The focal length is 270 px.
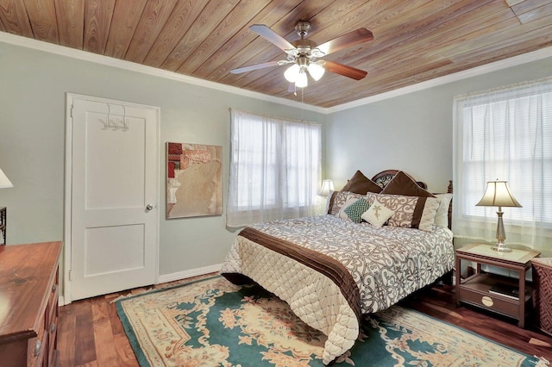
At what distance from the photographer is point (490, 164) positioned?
295cm

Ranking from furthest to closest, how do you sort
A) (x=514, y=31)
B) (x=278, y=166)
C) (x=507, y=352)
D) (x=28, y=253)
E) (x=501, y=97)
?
1. (x=278, y=166)
2. (x=501, y=97)
3. (x=514, y=31)
4. (x=507, y=352)
5. (x=28, y=253)

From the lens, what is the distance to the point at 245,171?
3926 mm

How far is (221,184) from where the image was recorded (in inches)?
146

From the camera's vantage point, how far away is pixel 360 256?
2.06 metres

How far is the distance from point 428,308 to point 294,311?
1433mm

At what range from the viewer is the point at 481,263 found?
8.33 feet

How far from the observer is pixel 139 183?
10.2 feet

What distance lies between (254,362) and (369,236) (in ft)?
4.78

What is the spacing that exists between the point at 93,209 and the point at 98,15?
1.81 meters

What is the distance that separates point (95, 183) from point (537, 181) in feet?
14.4

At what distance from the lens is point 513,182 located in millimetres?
2787

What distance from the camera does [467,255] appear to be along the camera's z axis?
2629 mm

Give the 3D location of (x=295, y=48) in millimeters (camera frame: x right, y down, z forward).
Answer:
(146, -1018, 2068)

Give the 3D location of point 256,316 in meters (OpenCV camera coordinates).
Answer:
(-0.17, 1.18, 2.44)

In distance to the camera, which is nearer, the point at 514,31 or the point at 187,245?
the point at 514,31

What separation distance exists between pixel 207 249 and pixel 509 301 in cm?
319

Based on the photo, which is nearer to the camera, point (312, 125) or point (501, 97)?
point (501, 97)

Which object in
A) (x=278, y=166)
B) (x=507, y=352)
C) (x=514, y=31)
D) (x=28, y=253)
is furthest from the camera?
(x=278, y=166)

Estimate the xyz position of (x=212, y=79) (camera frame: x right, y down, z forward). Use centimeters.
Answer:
(-82, -134, 354)

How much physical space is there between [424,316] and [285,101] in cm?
337

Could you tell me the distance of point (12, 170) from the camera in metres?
2.49

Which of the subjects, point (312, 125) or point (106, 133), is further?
point (312, 125)
